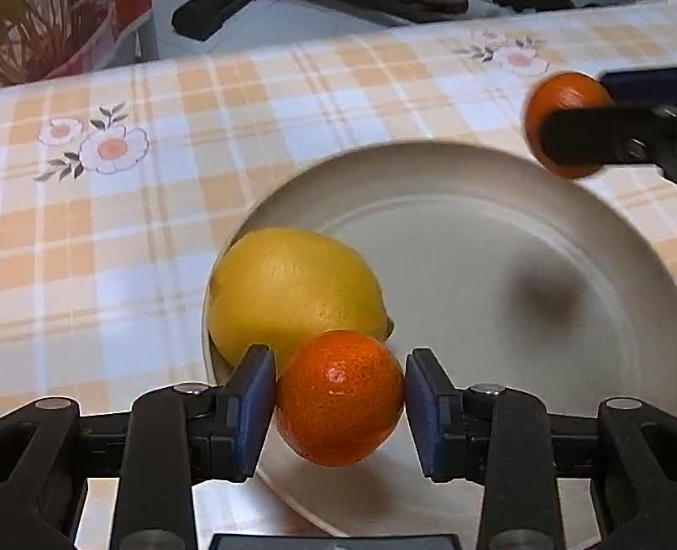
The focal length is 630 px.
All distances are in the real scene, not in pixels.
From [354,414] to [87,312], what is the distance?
0.157 m

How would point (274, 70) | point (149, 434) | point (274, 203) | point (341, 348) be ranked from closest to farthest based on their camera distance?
point (149, 434) → point (341, 348) → point (274, 203) → point (274, 70)

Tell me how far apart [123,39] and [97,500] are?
0.878 metres

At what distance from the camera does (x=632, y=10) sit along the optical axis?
47.6 cm

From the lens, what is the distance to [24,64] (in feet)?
2.304

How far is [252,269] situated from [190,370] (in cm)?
6.1

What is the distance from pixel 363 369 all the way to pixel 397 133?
21.8 cm

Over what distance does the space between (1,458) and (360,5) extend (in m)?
1.409

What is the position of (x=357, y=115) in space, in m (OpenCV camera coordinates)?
(0.011, -0.090, 0.349)

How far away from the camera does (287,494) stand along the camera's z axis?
194mm

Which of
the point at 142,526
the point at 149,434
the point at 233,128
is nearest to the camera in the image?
the point at 142,526

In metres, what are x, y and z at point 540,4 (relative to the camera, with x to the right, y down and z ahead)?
(0.397, -0.520, 1.099)

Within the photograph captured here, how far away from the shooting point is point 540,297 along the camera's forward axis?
0.268 meters

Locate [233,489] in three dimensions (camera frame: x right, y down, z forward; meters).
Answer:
(-0.037, 0.077, 0.215)

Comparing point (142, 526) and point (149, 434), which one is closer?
point (142, 526)

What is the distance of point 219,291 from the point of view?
21.1 centimetres

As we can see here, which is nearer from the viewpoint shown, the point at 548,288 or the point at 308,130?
the point at 548,288

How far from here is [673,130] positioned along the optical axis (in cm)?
14.5

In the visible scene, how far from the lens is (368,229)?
283 millimetres

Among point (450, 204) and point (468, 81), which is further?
point (468, 81)

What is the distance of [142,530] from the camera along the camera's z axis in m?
0.067

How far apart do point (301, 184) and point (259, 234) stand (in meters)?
0.062

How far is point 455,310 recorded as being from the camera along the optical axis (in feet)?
0.864
